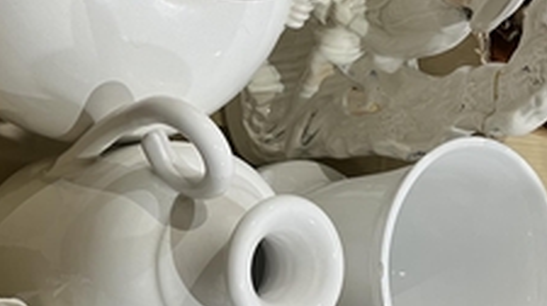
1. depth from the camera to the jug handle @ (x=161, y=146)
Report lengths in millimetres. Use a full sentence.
Seen from the camera, the jug handle @ (x=161, y=146) lies at a depth of 871 mm.
